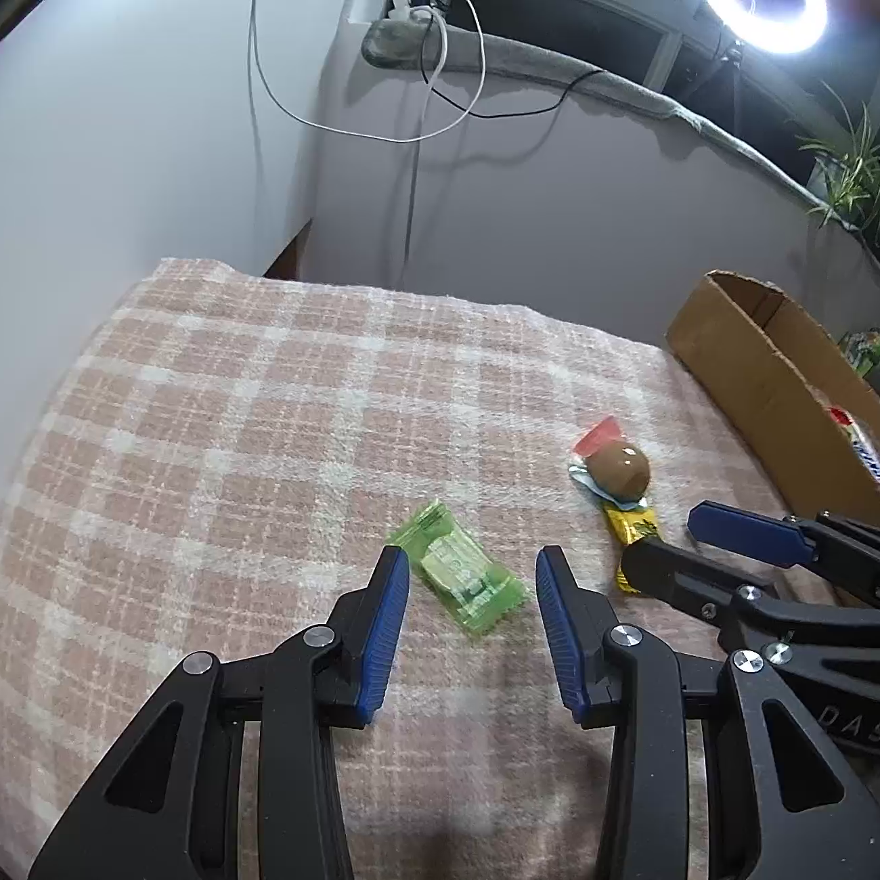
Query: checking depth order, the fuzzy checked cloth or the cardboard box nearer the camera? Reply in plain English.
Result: Pretty sure it's the fuzzy checked cloth.
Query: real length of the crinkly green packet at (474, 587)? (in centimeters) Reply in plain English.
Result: close to 4.6 cm
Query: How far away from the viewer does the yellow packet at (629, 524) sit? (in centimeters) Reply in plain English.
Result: It's roughly 15.6 cm from the lens.
